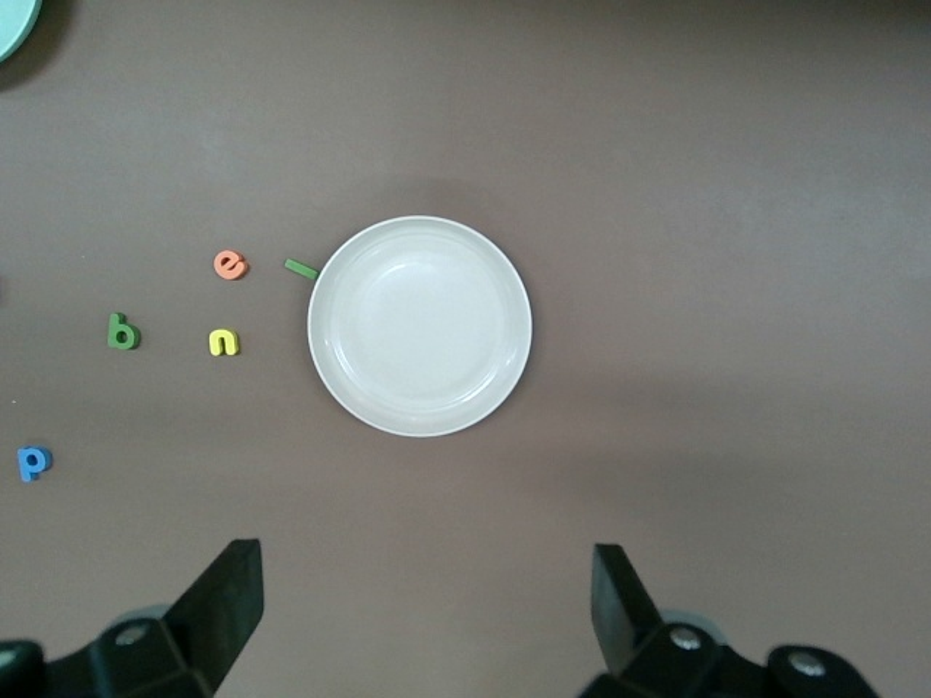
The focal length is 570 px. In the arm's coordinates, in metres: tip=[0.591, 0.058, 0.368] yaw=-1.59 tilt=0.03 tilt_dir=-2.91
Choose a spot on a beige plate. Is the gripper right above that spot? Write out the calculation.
Beige plate: at (418, 326)
Going straight down, the gripper lands at: (450, 358)
Gap right in the picture ~ -0.030 m
Gap up in the picture ~ 0.030 m
Picture right, in the arm's axes = (cos(yaw), sin(yaw)) = (cos(-1.59), sin(-1.59)) = (-0.019, -1.000)
Picture up, in the arm's axes = (-sin(yaw), cos(yaw)) = (1.000, -0.019)
Move = gap right * picture right + gap up * picture up = -0.030 * (-0.019, -1.000) + 0.030 * (1.000, -0.019) = (0.031, 0.029) m
New position = tip + move = (0.591, 0.058) + (0.031, 0.029) = (0.622, 0.087) m
Length of the move = sqrt(0.031**2 + 0.029**2) = 0.042 m
Lined up (within 0.02 m)? 0.042 >= 0.02, so no
